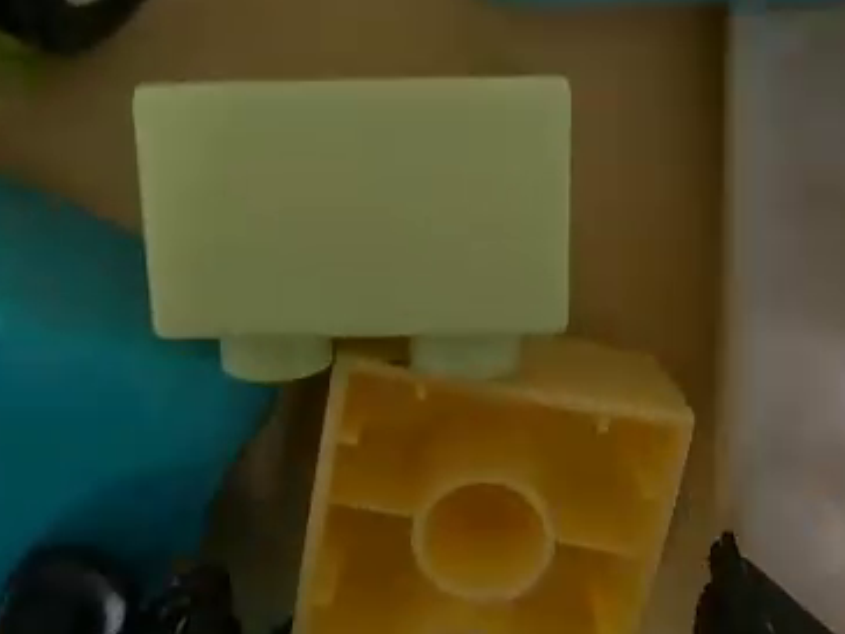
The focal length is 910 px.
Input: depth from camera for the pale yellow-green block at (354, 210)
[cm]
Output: About 7 centimeters
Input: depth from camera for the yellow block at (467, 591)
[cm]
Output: About 8 centimeters
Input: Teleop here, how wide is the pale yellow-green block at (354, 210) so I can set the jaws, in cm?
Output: About 2 centimeters
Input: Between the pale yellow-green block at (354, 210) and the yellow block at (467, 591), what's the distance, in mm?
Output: About 37 millimeters
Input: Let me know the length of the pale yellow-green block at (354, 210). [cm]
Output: About 3 centimeters
